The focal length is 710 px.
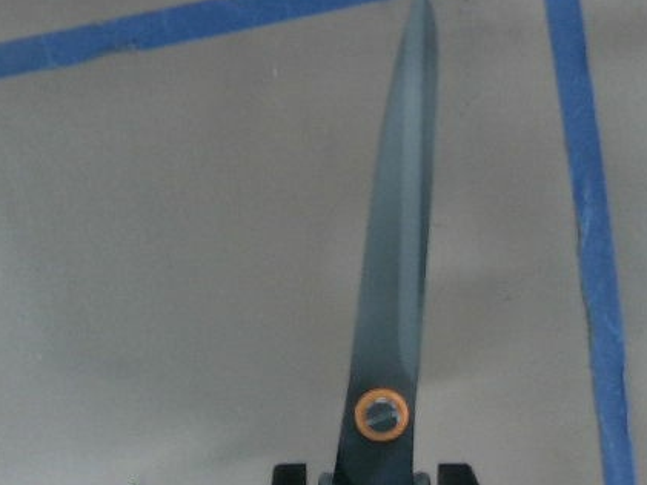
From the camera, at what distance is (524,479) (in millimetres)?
233

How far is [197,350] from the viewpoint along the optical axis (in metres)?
0.23

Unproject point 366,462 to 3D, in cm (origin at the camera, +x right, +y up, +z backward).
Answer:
(0.9, -4.7, -14.9)

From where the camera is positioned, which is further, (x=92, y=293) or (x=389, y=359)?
(x=92, y=293)

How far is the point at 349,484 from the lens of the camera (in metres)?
0.15

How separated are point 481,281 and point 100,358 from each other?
0.406ft

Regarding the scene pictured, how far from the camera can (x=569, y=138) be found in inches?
8.39

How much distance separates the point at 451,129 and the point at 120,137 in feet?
0.33

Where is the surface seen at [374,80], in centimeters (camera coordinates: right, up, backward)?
(1.5, 4.8, -21.1)

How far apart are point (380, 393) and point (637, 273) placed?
0.372ft

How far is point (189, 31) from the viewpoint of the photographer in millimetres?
209

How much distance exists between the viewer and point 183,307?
0.23 meters

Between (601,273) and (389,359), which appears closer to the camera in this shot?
(389,359)

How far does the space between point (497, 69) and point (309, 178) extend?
64 mm

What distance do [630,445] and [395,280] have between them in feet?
0.43

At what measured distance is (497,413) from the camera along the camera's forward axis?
229 mm

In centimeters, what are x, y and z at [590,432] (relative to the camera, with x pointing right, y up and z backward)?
(8.6, -6.1, -23.0)

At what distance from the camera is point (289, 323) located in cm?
22.5

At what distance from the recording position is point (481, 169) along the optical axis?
21.5 centimetres

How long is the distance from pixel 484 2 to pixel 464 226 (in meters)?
0.07
